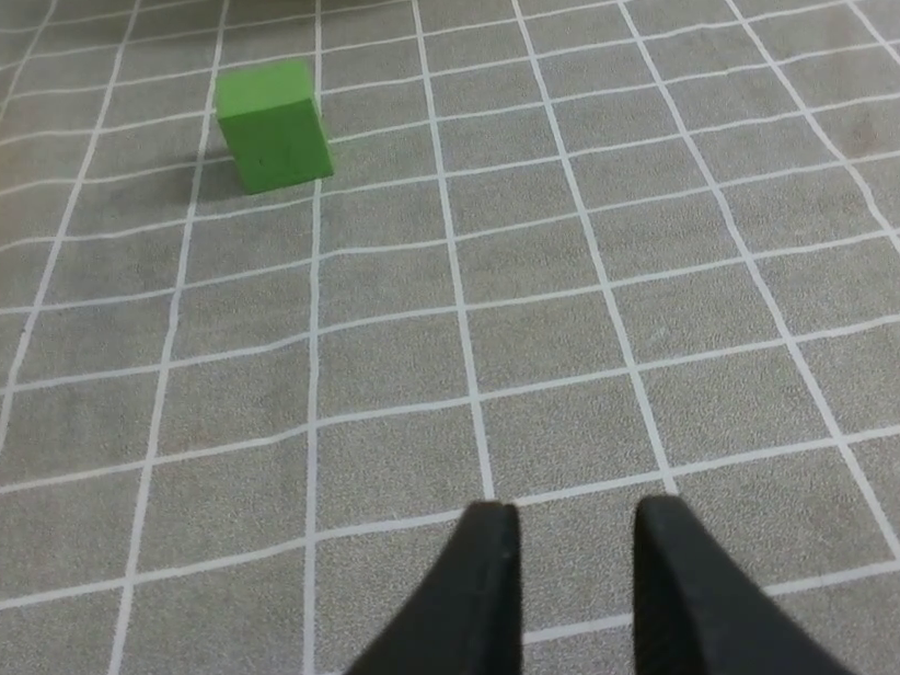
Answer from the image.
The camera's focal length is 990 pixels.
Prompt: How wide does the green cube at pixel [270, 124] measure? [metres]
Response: Probably around 0.036 m.

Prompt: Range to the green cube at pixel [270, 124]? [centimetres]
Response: About 38.0 cm.

